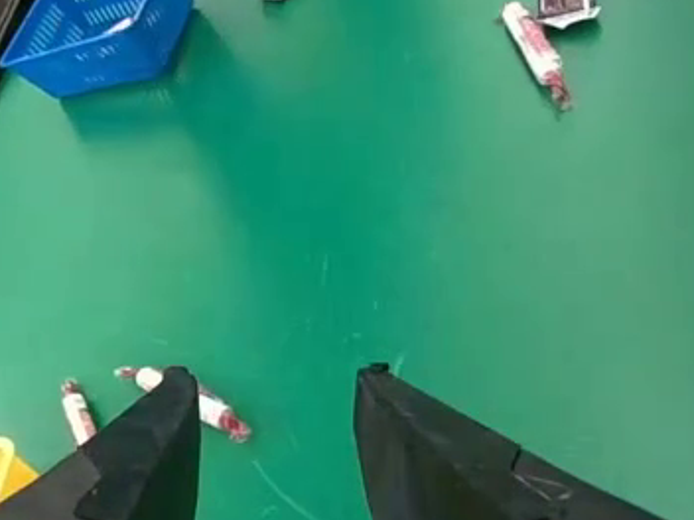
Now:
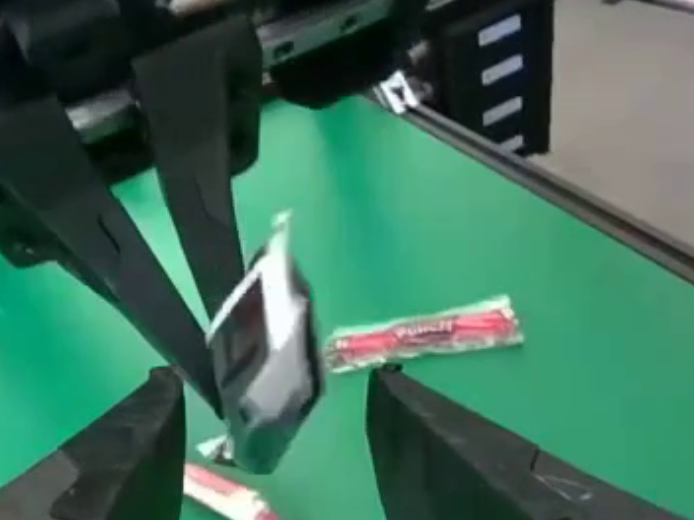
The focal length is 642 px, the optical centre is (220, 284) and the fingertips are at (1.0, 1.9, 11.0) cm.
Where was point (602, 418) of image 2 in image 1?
out of view
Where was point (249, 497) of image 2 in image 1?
[553, 59]
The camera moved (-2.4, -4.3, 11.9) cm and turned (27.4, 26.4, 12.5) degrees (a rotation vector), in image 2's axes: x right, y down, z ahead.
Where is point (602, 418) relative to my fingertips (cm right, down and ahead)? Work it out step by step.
Match in image 1: out of view, so can't triangulate
Estimated depth ≈ 24.9 cm
Right of the camera ≈ 15.0 cm
Down from the camera ≈ 5.3 cm
Offset = (right, down, depth) - fingertips = (15.0, 5.3, 24.9) - (1.0, 1.9, 11.0) = (14.0, 3.4, 13.9) cm
Between the fingers? no
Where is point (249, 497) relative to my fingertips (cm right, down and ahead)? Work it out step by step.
Match in image 1: (553, 59)
Lens distortion: small
With the camera's turn undone = (553, 59) rotated by (-27.4, -26.4, -12.5) degrees = (205, 358)
Parallax in y = 358 - 497 = -139 px
Pixels from centre = 358 - 284 = 74 px
Depth = (focal length × move down - pixels from centre × move ahead) / parallax = (642 × (-4.3) - 74 × 11.9) / (-139) = (-2760.6 - 880.6) / (-139) = -3641.2 / (-139) = 26.2 cm
Right of the camera = (x - centre x) × depth / focal length = (249 - 220) × 26.2 / 642 = 1.2 cm
Down from the camera = (y - centre y) × depth / focal length = (497 - 284) × 26.2 / 642 = 8.7 cm
Offset = (right, down, depth) - fingertips = (1.2, 8.7, 26.2) - (1.0, 1.9, 11.0) = (0.2, 6.8, 15.2) cm
Between the fingers? no
